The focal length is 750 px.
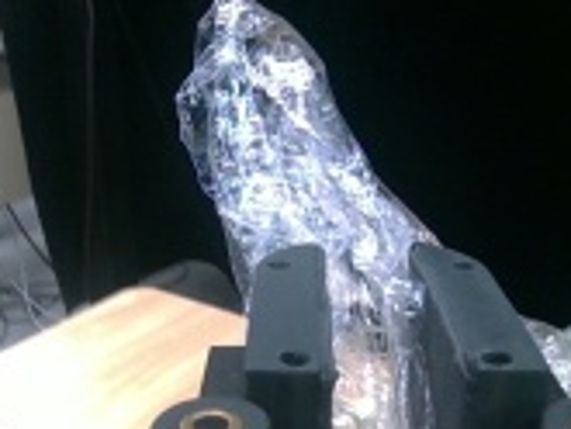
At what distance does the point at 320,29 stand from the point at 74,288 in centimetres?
79.2

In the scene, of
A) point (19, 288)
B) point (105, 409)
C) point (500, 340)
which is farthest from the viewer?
point (19, 288)

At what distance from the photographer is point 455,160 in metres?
1.203

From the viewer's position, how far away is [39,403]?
541 mm

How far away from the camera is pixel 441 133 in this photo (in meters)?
1.207

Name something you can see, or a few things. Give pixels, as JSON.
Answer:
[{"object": "bag", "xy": [288, 147]}]

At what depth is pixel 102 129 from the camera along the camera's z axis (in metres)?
1.530

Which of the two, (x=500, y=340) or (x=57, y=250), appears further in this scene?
(x=57, y=250)

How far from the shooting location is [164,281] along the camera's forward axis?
1702 mm

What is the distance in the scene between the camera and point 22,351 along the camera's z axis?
2.009ft

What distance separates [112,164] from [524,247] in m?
0.851

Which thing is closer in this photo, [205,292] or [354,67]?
[354,67]

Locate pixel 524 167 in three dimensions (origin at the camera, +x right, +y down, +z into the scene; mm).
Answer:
(357, -69, 1128)

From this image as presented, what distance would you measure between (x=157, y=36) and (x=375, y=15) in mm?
506

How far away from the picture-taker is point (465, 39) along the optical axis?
113.8cm

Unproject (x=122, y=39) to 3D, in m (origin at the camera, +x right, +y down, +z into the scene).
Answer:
(-0.320, -0.342, 1.509)

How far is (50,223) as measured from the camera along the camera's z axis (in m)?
1.580

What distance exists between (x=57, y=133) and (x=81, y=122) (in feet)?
0.172
